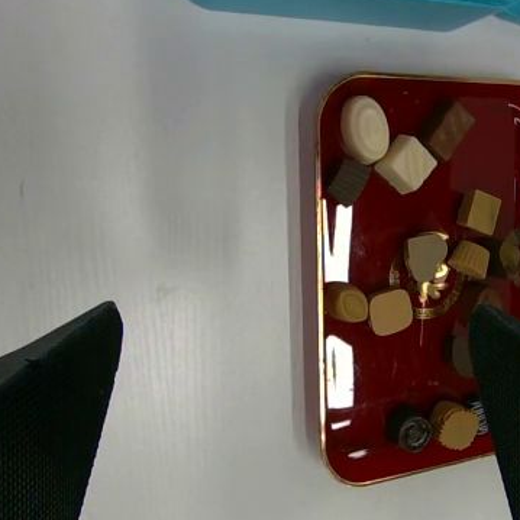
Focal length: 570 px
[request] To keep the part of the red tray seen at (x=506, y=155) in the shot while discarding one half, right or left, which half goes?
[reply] Left.
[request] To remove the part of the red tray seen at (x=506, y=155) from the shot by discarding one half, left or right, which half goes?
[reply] Right.
